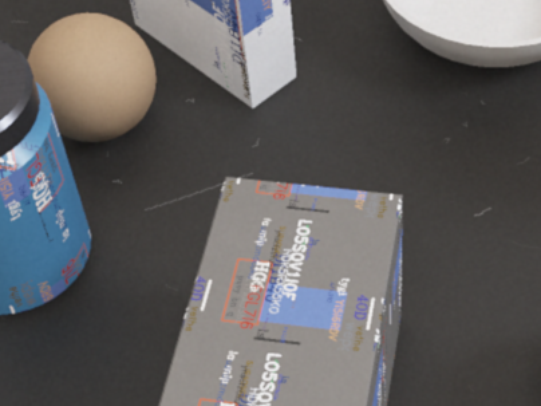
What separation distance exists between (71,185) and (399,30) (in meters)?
0.195

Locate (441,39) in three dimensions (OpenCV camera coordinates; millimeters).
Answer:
(76, -73, 536)

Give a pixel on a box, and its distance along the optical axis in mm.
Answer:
[279, 389], 381 mm

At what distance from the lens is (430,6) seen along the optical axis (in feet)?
1.956

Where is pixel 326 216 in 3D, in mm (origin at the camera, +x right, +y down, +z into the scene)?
(19, 5, 424)

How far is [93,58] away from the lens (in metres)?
0.518

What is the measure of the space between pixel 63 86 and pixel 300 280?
0.546 ft

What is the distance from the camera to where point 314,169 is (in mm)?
539

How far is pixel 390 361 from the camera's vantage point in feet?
1.489

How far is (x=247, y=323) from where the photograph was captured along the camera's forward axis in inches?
15.66

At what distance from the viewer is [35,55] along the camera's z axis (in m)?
0.529

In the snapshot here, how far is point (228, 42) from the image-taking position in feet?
1.787

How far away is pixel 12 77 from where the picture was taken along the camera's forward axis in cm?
44.3
